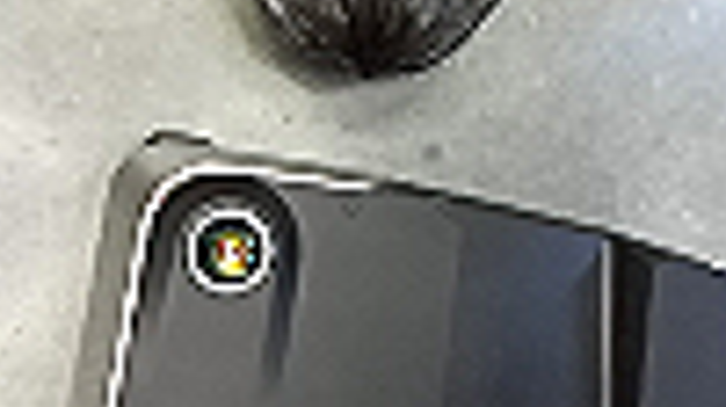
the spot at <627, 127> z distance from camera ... 0.921 meters
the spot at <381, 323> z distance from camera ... 0.460 meters
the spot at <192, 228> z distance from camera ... 0.413 meters
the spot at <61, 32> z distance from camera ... 0.669 meters
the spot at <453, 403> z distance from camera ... 0.511 meters
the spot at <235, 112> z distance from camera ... 0.715 meters
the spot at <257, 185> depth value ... 0.436 meters
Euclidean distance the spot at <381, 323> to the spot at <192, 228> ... 0.145 meters
